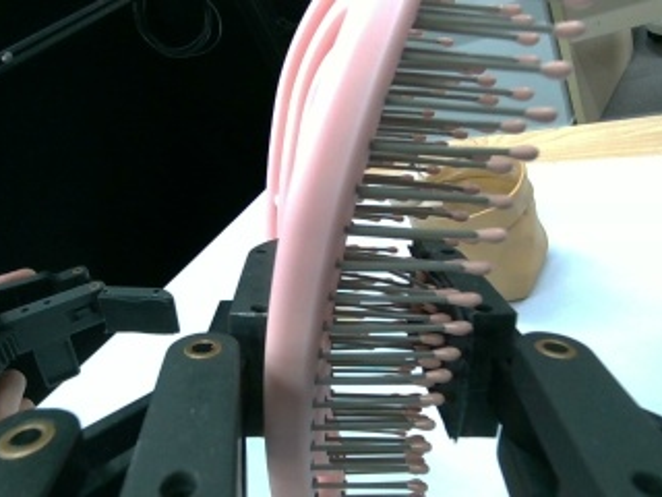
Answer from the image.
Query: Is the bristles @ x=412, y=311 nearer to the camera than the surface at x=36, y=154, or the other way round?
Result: bristles @ x=412, y=311
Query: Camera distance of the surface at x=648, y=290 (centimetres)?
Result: 26.4
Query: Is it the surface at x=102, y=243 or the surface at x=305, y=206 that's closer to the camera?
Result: surface at x=305, y=206
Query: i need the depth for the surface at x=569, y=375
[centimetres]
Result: 6.7
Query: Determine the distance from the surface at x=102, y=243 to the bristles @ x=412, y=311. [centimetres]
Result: 131.1
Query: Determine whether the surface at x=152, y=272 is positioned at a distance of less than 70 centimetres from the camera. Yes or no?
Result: no
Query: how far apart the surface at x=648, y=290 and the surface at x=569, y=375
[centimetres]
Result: 24.5
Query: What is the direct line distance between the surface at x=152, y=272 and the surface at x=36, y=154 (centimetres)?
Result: 45.1
